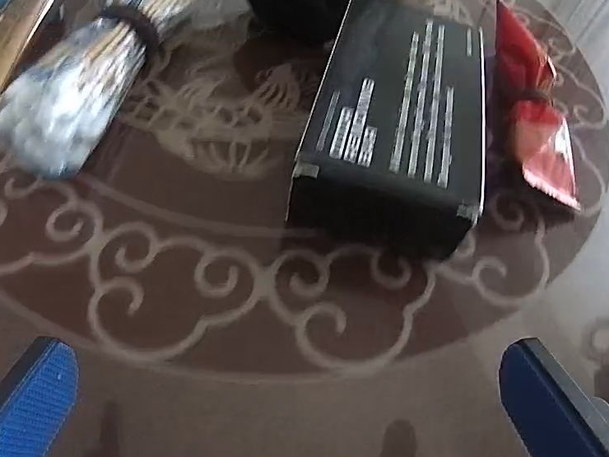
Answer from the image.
Operator: Give me the depth of the black box. (Unit: centimetres)
Robot: Around 15.1 cm
Operator: What's the minimum gripper opening that fits around the black box? (Unit: centimetres)
Robot: Around 5.8 cm
